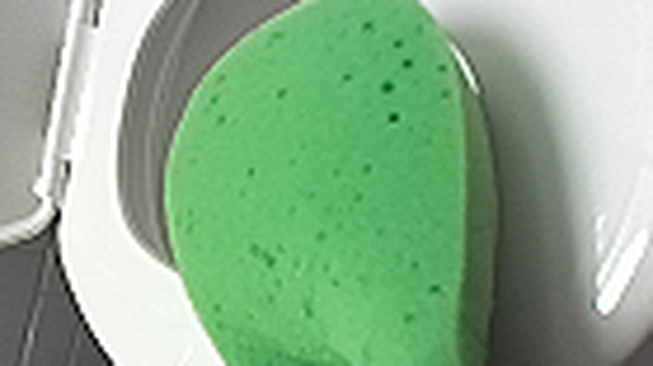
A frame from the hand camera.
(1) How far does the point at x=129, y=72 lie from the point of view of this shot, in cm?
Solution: ~35.5 cm
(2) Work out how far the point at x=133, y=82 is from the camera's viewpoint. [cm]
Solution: ~35.8 cm
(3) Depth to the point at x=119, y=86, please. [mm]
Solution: ~362 mm
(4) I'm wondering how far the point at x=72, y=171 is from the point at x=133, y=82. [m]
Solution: ~0.109 m
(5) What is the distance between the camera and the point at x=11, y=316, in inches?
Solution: ~26.9 in
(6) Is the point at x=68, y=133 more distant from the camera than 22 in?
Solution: No
